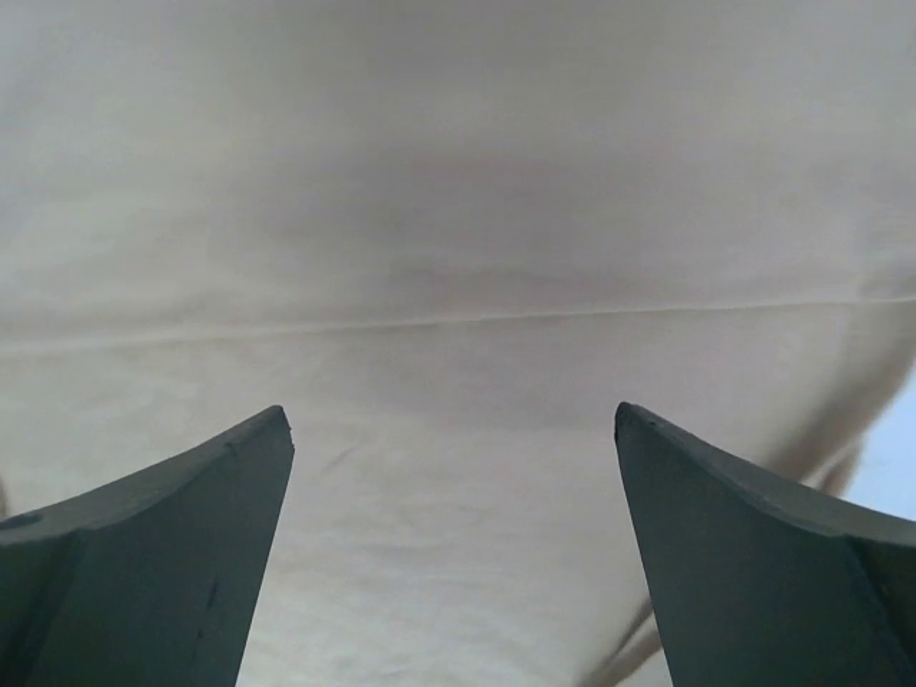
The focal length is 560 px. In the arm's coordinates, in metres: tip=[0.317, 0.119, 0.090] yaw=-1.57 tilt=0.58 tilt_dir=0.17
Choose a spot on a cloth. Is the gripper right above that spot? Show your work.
Cloth: at (458, 215)
Spot straight below the gripper: (481, 322)
Error right in the image ≈ -0.009 m
Error up in the image ≈ 0.045 m
Image right, in the arm's axes = (cos(yaw), sin(yaw)) = (cos(-1.57), sin(-1.57)) = (0.001, -1.000)
Image up, in the arm's axes = (-sin(yaw), cos(yaw)) = (1.000, 0.001)
Move = error right · image right + error up · image up = -0.009 · (0.001, -1.000) + 0.045 · (1.000, 0.001) = (0.045, 0.009) m
Goal = tip + move = (0.317, 0.119) + (0.045, 0.009) = (0.362, 0.128) m
Length of the move = √(0.045² + 0.009²) = 0.046 m
Lined up (within 0.02 m)? 0.046 ≥ 0.02, so no
